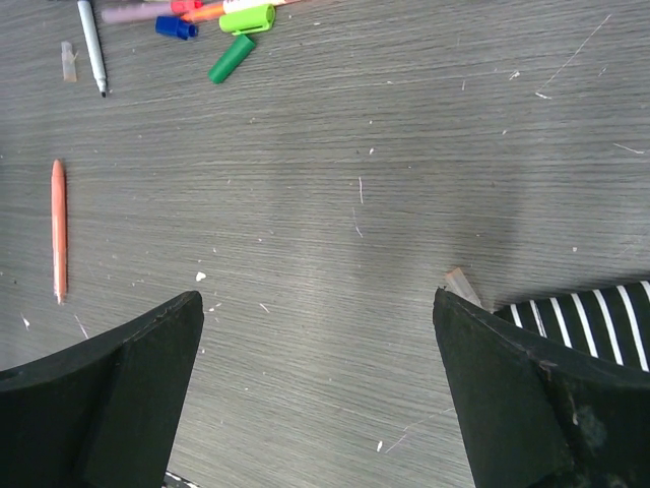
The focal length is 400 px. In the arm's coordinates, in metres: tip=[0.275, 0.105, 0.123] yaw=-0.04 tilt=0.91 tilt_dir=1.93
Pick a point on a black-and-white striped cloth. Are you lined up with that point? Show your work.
Black-and-white striped cloth: pixel (603, 324)
Where the gripper would land if it went straight down: (396, 267)
Gap right in the picture ~ 0.106 m
Gap up in the picture ~ -0.021 m
Picture right, in the arm's axes = (cos(yaw), sin(yaw)) = (cos(-0.04), sin(-0.04)) = (0.999, -0.040)
Picture up, in the arm's axes = (-sin(yaw), cos(yaw)) = (0.040, 0.999)
Move = gap right * picture right + gap up * picture up = 0.106 * (0.999, -0.040) + (-0.021) * (0.040, 0.999) = (0.105, -0.025) m
Target = tip + move = (0.275, 0.105) + (0.105, -0.025) = (0.380, 0.080) m
Length of the move = sqrt(0.105**2 + (-0.025)**2) = 0.108 m
Lined up (within 0.02 m)? 0.108 >= 0.02, so no
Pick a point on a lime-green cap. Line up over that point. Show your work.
Lime-green cap: pixel (256, 19)
Where the gripper would land if it went straight down: (396, 267)
Gap right in the picture ~ -0.092 m
Gap up in the picture ~ 0.163 m
Picture right, in the arm's axes = (cos(yaw), sin(yaw)) = (cos(-0.04), sin(-0.04)) = (0.999, -0.040)
Picture up, in the arm's axes = (-sin(yaw), cos(yaw)) = (0.040, 0.999)
Move = gap right * picture right + gap up * picture up = -0.092 * (0.999, -0.040) + 0.163 * (0.040, 0.999) = (-0.085, 0.167) m
Target = tip + move = (0.275, 0.105) + (-0.085, 0.167) = (0.190, 0.272) m
Length of the move = sqrt((-0.085)**2 + 0.167**2) = 0.187 m
Lined up already (within 0.02 m)? 0.187 >= 0.02, so no
